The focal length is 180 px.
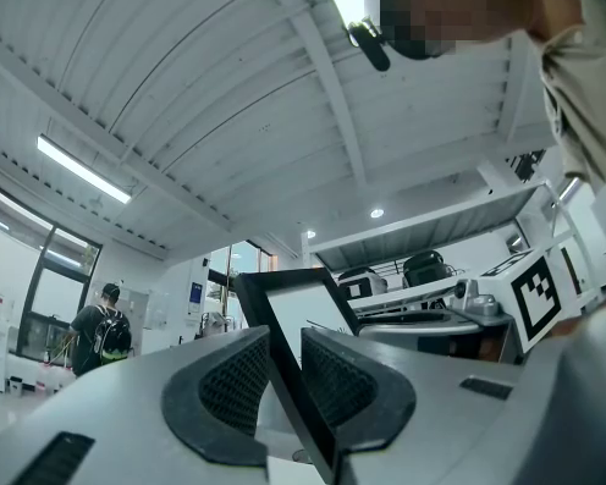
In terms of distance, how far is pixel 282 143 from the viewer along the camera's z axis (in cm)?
171.2

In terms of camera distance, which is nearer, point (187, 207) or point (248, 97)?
point (248, 97)

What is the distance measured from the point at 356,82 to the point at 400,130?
71.1 centimetres

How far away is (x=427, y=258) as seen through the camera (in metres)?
1.263

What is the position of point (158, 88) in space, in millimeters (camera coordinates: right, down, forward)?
(-1166, -1295, 981)

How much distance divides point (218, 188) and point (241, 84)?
1280 millimetres

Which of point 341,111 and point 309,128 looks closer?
point 341,111

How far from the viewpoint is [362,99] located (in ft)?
4.510

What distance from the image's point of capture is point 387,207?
17.794 feet

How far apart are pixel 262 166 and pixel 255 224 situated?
92.0 centimetres

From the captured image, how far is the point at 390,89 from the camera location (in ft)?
4.223

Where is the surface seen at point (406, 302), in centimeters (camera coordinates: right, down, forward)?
(83.8, 48.0, 137.5)

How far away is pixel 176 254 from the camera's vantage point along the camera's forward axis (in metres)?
3.250

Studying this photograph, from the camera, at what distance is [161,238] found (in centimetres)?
295.9

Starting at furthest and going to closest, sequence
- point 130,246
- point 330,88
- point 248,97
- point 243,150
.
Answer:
point 130,246
point 243,150
point 248,97
point 330,88

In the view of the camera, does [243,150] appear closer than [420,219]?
No

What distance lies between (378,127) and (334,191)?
88.7cm

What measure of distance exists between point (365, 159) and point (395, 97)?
0.741 meters

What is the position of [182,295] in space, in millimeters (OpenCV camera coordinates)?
(-2631, 1181, 3494)

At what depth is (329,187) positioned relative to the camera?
227.7 centimetres

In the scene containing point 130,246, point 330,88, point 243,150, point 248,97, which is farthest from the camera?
point 130,246

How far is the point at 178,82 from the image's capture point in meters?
1.001

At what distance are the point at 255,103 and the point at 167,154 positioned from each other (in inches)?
43.26
